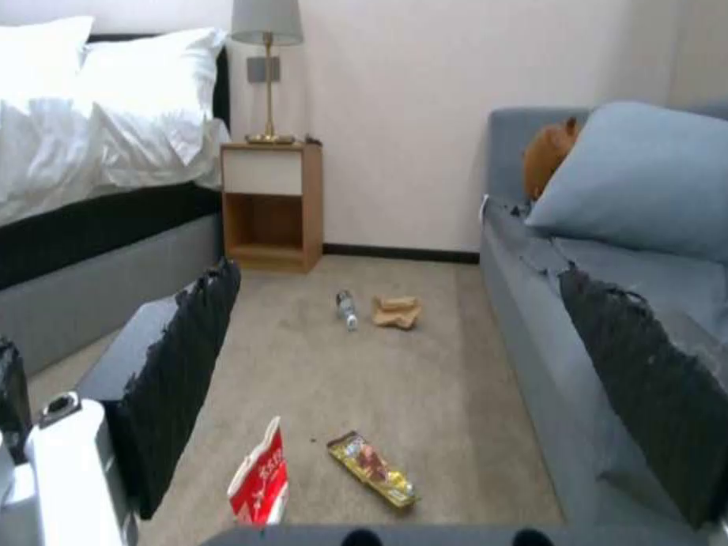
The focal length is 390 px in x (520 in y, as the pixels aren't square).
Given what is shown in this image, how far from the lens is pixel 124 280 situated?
1.257m

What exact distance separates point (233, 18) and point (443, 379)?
146.7cm

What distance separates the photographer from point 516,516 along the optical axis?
0.660 m

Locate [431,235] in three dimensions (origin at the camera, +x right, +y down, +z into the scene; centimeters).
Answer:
(34.6, -14.3, 198.2)

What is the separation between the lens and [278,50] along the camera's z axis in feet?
6.434

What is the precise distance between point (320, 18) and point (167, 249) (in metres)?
1.113

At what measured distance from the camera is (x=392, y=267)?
1908 mm

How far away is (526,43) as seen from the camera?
1.754 meters

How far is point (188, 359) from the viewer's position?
0.266 ft

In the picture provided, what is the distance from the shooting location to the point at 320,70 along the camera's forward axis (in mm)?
1944

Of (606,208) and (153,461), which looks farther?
(606,208)

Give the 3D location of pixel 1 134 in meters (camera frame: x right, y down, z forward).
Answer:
(-0.800, -0.229, 0.849)

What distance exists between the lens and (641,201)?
0.773 metres

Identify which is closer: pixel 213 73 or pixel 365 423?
pixel 365 423

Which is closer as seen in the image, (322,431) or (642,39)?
(322,431)

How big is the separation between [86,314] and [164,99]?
680mm

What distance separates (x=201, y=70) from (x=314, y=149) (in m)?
0.613

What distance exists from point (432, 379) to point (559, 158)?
2.597 ft

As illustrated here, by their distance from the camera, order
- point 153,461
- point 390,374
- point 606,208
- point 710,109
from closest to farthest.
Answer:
point 153,461 → point 606,208 → point 390,374 → point 710,109

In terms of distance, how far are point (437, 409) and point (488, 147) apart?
3.862ft

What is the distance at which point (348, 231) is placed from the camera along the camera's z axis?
204.7 centimetres

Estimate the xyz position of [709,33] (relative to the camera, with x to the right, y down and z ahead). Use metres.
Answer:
(1.323, -0.689, 1.461)

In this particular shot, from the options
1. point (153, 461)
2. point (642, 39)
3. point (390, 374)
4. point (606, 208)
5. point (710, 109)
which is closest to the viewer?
point (153, 461)
